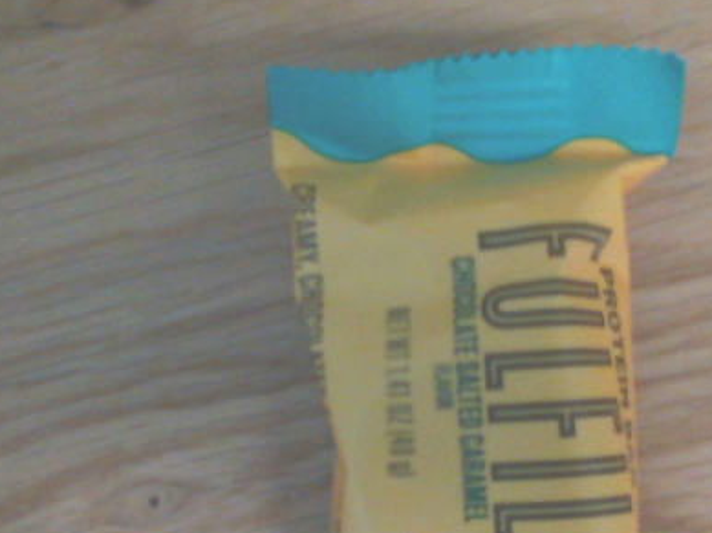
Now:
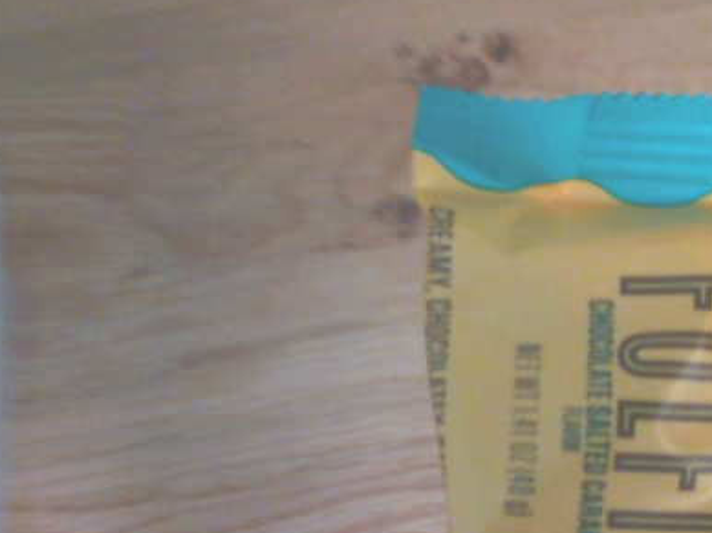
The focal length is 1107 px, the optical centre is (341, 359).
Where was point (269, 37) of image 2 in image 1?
out of view
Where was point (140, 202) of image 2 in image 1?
out of view
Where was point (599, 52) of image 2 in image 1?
out of view
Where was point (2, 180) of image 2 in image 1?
out of view
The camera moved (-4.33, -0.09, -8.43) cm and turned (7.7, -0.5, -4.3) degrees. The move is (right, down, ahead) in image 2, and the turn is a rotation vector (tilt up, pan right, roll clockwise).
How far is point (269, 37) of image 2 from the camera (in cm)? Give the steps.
Same point in image 1: out of view, so can't triangulate
Estimated depth: about 27.5 cm
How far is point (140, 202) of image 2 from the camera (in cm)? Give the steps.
Same point in image 1: out of view, so can't triangulate
Estimated depth: about 26.8 cm
